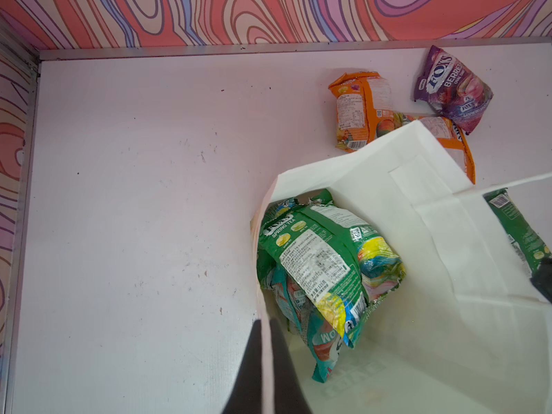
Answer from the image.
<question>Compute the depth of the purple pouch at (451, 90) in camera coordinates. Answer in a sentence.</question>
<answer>In this image, the depth of the purple pouch at (451, 90) is roughly 18.8 inches.</answer>
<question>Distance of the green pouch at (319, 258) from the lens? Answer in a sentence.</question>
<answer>In this image, the depth of the green pouch at (319, 258) is roughly 9.4 inches.</answer>
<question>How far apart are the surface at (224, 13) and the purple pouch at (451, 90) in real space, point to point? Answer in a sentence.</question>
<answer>As the crow flies, the surface at (224, 13) to the purple pouch at (451, 90) is 18.4 inches.</answer>
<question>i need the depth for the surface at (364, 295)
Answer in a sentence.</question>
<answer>The range from the camera to the surface at (364, 295) is 9.0 inches.</answer>
